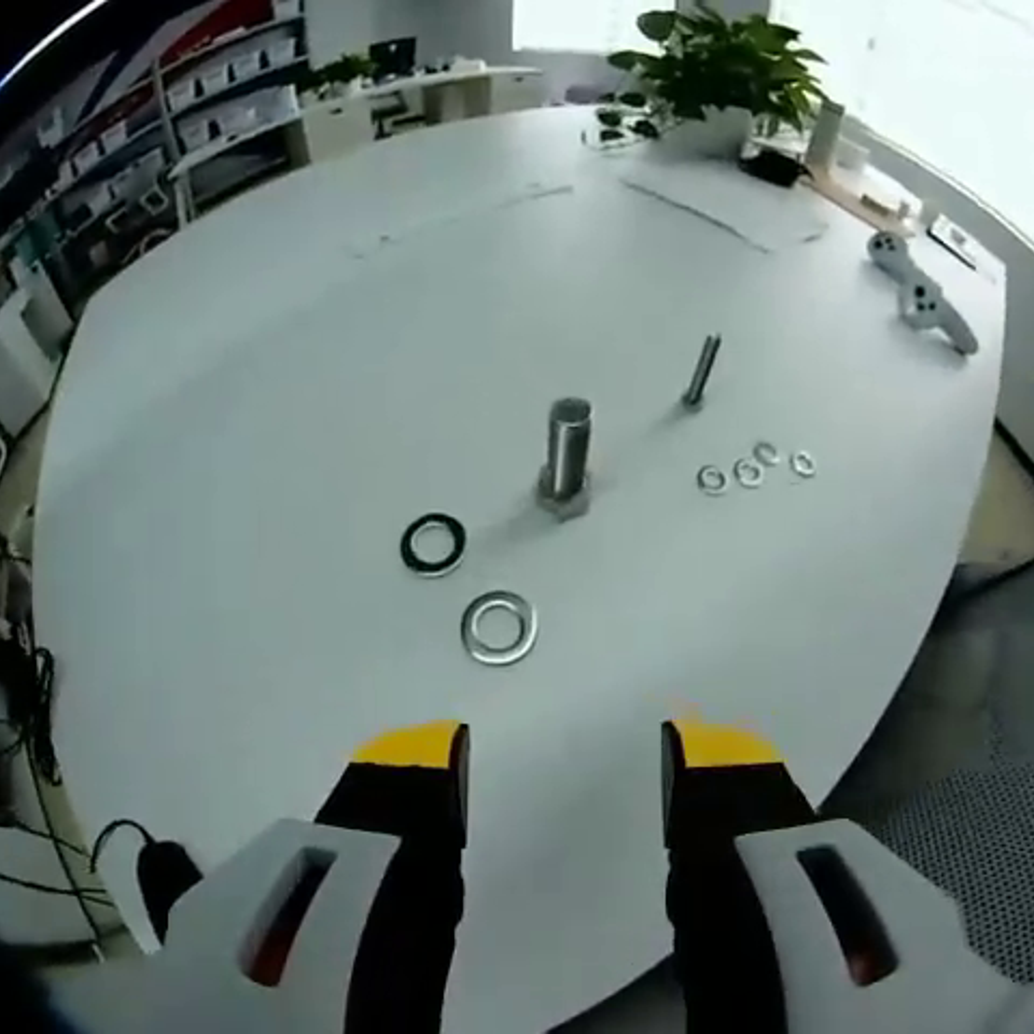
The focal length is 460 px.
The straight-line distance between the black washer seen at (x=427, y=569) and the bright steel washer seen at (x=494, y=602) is 4 cm.
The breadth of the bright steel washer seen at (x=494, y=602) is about 4 cm.
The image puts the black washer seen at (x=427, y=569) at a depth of 22 cm.
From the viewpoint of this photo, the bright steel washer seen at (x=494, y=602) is 22 cm away.
